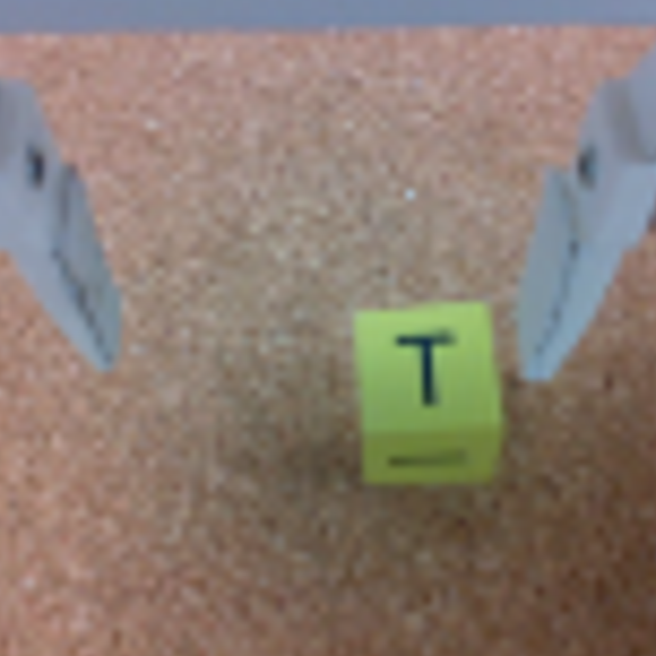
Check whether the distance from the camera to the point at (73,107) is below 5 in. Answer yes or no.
no
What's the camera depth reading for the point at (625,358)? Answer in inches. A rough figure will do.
10 in
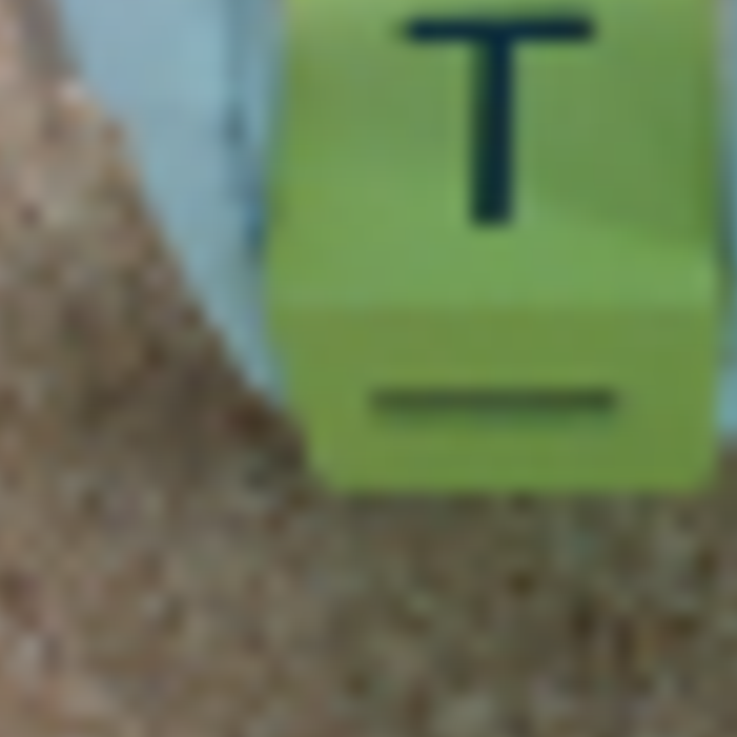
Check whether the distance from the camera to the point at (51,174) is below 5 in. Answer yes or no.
no
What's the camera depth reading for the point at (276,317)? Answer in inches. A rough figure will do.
7 in
